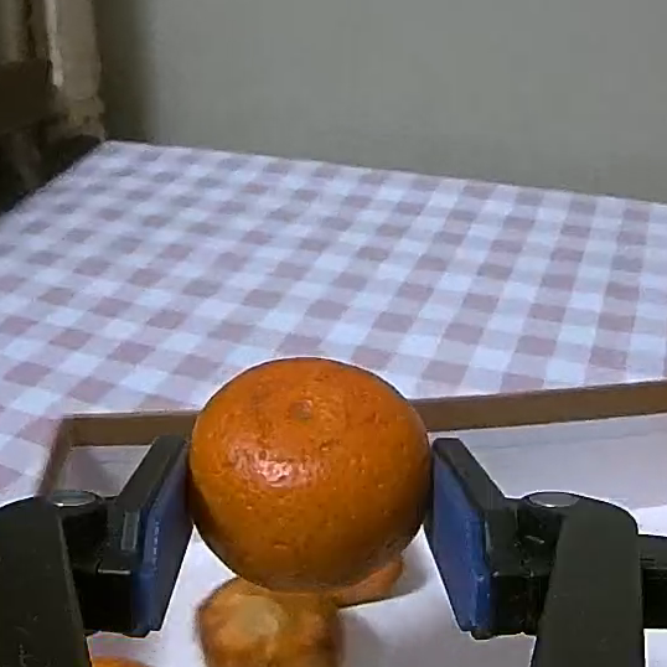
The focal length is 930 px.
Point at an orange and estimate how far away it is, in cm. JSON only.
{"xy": [308, 455], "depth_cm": 13.3}
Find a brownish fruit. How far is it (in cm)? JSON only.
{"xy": [265, 646], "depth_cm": 19.5}
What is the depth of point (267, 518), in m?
0.130
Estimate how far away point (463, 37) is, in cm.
54.2
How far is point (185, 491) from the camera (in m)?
0.137
